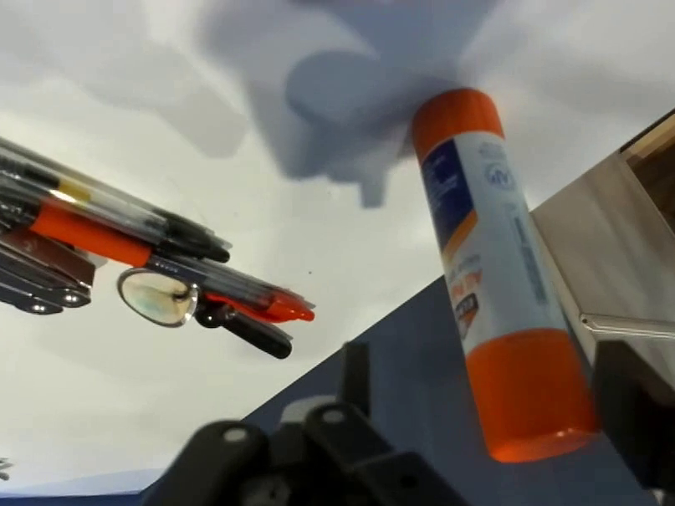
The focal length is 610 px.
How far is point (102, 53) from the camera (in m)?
0.148
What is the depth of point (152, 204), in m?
0.200
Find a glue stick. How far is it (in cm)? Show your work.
Location: (500, 242)
Opposite edges: (448, 287), (552, 261)
Size in the image = √((552 − 448)² + (287 − 261)²) = 107 px
True size ≈ 2.7 cm
Distance from the camera = focal length × true size / size in the image = 610 × 2.7 / 107 = 15.4 cm
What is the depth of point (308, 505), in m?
0.119
